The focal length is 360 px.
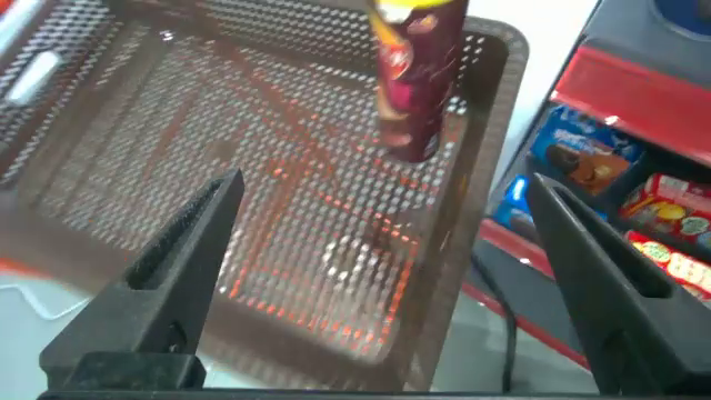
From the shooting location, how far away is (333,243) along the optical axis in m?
0.357

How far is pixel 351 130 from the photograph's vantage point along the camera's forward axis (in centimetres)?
39.6

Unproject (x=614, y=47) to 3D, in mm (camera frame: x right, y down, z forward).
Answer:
(176, -108, 243)

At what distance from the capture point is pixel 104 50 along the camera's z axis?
480mm

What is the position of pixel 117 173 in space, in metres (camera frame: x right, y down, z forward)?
(-0.284, -0.037, 0.421)

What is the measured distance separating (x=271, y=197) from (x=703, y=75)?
1.167 feet

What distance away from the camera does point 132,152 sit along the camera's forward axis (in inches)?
16.84

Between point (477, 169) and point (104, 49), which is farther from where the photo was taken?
point (104, 49)

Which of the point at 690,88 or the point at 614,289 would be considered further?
the point at 690,88

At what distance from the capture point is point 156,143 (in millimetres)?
428

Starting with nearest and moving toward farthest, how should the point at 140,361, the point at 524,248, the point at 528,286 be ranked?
the point at 140,361 < the point at 524,248 < the point at 528,286

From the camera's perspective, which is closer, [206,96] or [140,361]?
[140,361]

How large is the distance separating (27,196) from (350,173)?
1.298ft

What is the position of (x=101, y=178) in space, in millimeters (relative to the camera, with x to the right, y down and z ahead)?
(-303, -32, 422)

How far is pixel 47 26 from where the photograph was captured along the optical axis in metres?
0.435

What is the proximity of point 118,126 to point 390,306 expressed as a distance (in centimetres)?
39.7

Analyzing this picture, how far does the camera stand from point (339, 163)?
385mm

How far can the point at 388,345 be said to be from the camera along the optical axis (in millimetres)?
317

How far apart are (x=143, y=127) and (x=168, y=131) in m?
0.036

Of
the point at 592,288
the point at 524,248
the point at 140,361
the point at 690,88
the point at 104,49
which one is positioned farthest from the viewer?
the point at 524,248

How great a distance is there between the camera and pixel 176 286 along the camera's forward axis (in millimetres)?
81

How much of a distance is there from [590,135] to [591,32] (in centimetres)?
36.1

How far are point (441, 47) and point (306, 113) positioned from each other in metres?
0.222
